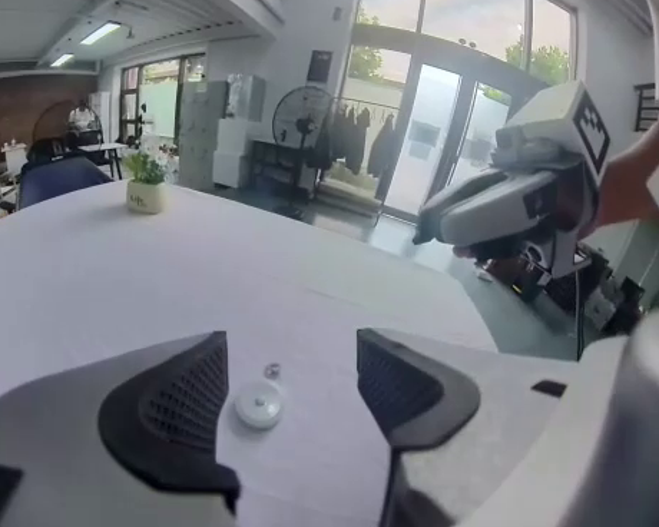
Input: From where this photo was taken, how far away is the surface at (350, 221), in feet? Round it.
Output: It's 10 feet away.
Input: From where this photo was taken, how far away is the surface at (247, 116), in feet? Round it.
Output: It's 9 feet away.
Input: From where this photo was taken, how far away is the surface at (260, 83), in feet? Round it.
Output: It's 8 feet away.
